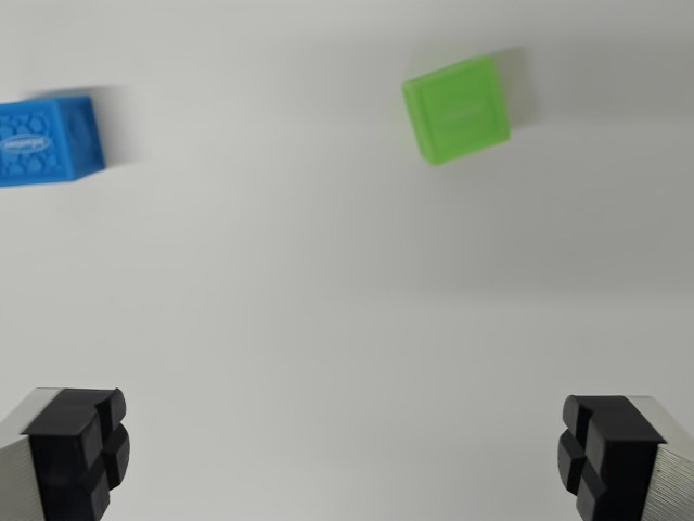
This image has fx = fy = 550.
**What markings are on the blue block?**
Raised round bumps and an oval logo

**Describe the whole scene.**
A blue block and a green block sit apart on a plain, pale grey-white surface, with the blue one partly cut off at the left edge. Two black gripper fingers with silvery outer parts reach in from the lower left and lower right corners. Soft shadows fall across the surface, and nothing is between the fingers.

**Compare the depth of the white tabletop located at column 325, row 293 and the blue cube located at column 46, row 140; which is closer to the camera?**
The blue cube

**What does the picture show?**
An open gripper's two black fingers over a pale surface with one blue block and one green block on it.

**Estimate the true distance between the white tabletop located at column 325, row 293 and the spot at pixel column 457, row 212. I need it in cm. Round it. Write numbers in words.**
Twelve centimetres

